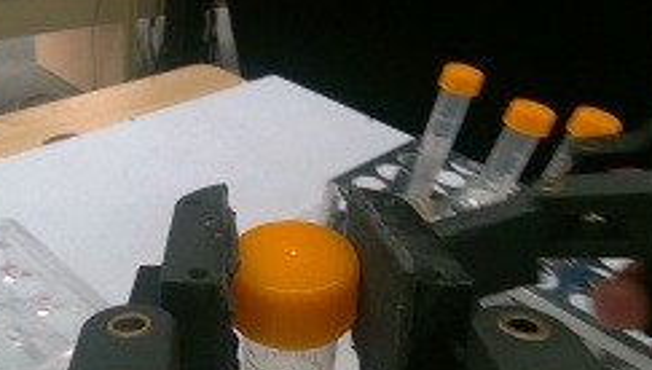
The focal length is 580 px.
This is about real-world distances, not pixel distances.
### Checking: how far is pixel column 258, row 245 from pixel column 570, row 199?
3.3 in

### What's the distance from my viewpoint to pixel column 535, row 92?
43.8 in

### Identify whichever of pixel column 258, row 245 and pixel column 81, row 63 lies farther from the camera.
pixel column 81, row 63

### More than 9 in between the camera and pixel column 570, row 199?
no

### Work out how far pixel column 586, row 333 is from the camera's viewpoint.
10.4 in

